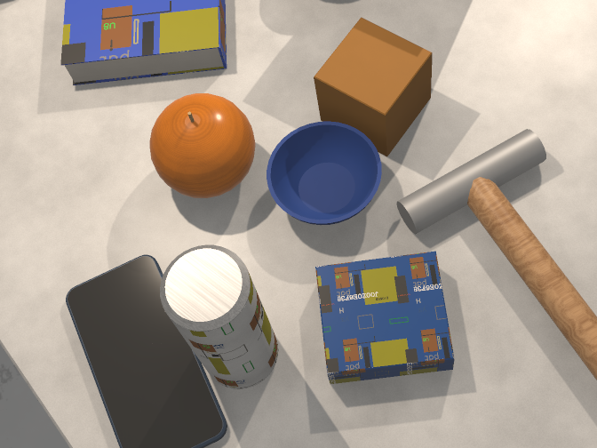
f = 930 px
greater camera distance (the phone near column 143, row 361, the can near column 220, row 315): The phone.
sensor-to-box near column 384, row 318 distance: 62.6 cm.
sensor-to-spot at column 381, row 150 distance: 70.3 cm.
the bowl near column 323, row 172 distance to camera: 70.3 cm.
